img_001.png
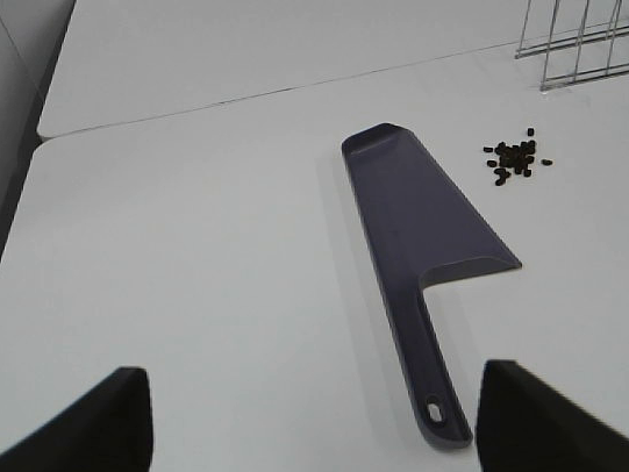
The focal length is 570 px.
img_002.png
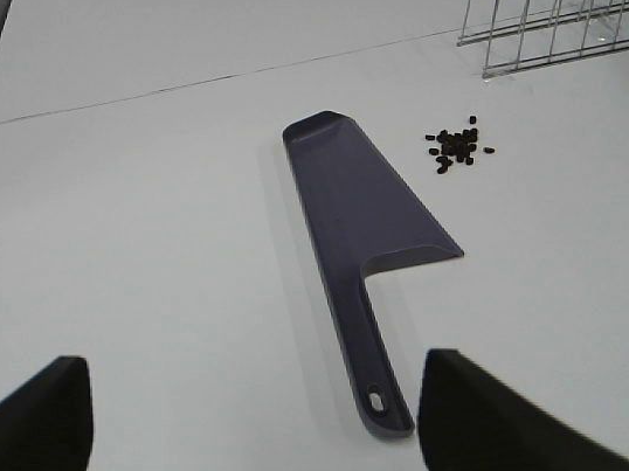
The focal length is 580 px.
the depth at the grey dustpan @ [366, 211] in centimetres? 48 centimeters.
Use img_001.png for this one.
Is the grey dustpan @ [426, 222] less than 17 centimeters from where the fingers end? No.
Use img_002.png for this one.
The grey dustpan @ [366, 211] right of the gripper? Yes.
